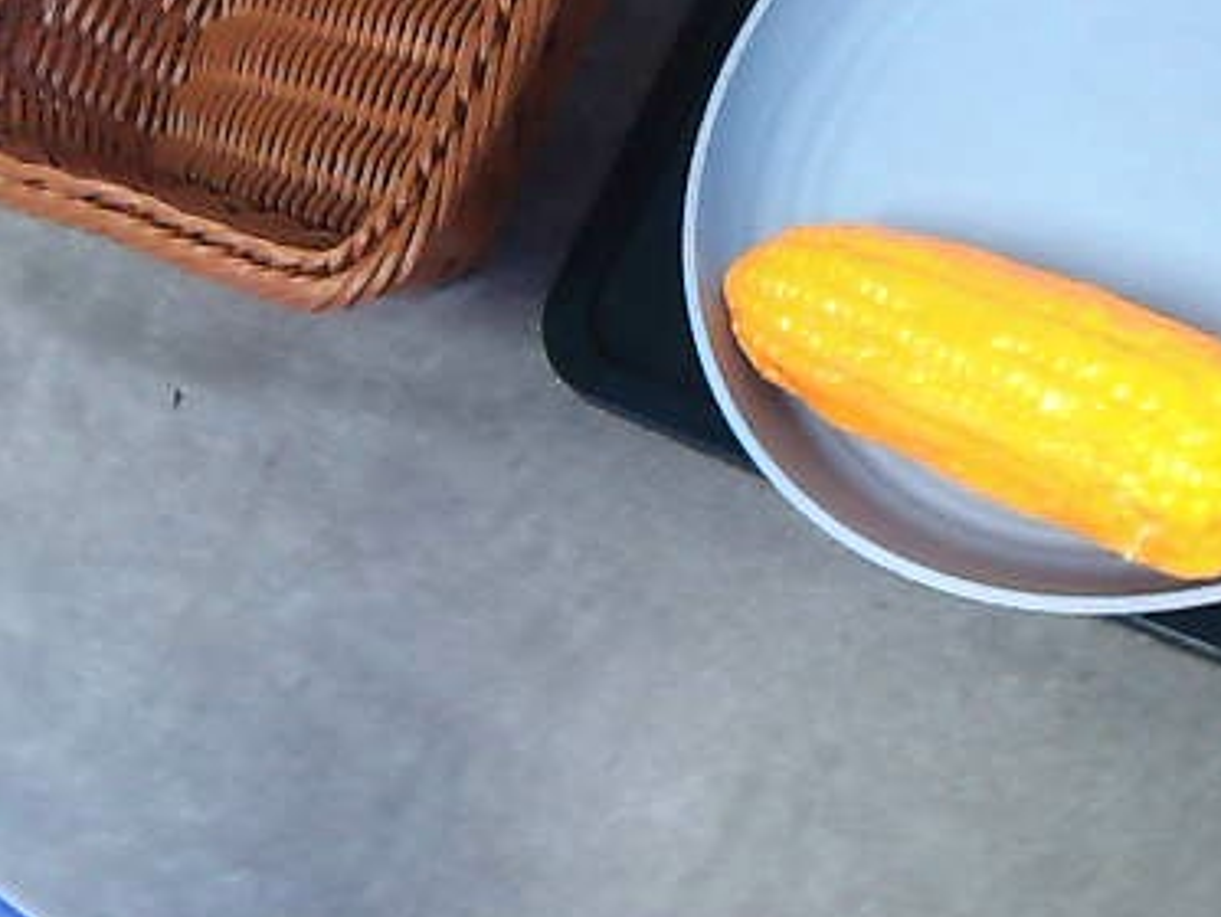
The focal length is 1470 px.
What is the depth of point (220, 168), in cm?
44.7
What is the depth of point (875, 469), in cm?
33.3
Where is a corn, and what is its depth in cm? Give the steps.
Position in the image: (1026, 391)
Edges: (979, 494), (1070, 280)
Size in the image = √((1070 - 979)² + (494 - 280)²) = 233 px
True size ≈ 4.5 cm
Distance = focal length × true size / size in the image = 1470 × 4.5 / 233 = 28.4 cm
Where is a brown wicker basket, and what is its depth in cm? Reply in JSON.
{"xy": [283, 54], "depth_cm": 44.7}
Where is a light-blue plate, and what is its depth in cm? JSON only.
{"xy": [1150, 54], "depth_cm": 33.5}
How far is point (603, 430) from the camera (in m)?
0.38
